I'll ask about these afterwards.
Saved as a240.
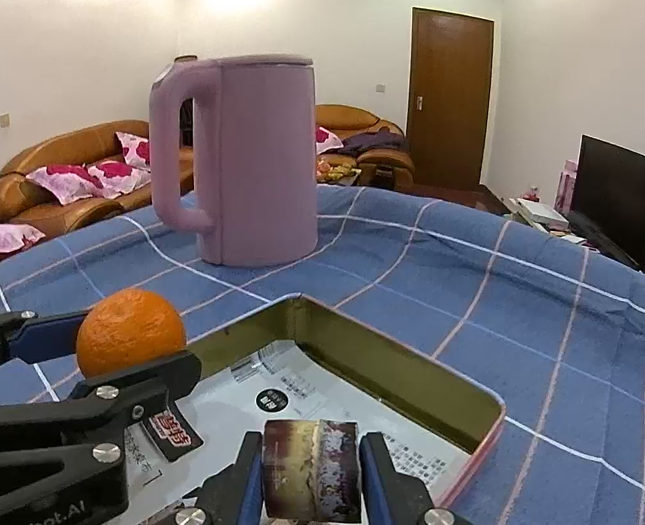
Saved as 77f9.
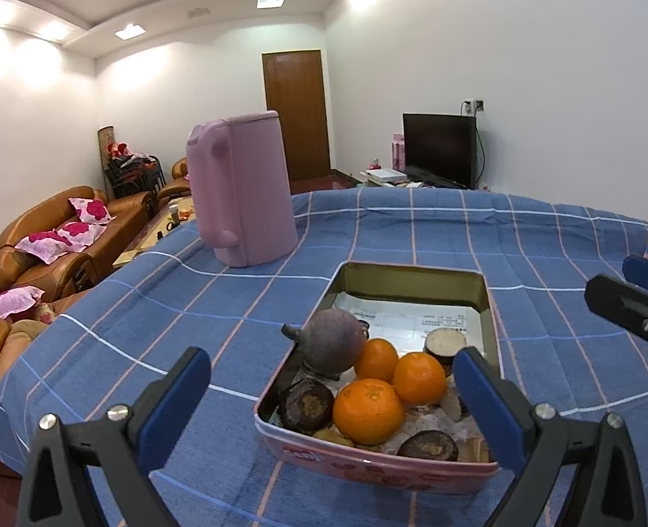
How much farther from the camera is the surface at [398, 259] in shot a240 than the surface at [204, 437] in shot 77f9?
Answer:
0.22 meters
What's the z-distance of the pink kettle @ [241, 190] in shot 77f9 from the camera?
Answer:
About 0.37 meters
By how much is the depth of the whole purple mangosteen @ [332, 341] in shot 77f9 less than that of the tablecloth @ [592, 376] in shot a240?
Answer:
0.06 meters
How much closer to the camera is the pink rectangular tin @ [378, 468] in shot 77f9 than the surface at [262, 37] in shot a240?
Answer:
3.69 meters
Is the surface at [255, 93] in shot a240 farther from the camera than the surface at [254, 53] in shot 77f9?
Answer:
No
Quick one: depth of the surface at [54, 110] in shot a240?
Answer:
About 2.35 meters
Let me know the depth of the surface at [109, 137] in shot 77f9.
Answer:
About 3.14 meters
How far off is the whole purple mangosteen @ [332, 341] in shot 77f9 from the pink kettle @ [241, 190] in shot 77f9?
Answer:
About 0.26 meters
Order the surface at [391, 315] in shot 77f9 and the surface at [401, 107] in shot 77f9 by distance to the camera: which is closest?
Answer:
The surface at [391, 315] in shot 77f9
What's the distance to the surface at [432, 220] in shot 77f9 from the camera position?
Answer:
About 0.44 meters
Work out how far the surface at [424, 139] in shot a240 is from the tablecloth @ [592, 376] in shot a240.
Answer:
About 4.22 meters
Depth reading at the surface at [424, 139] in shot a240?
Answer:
About 4.10 meters
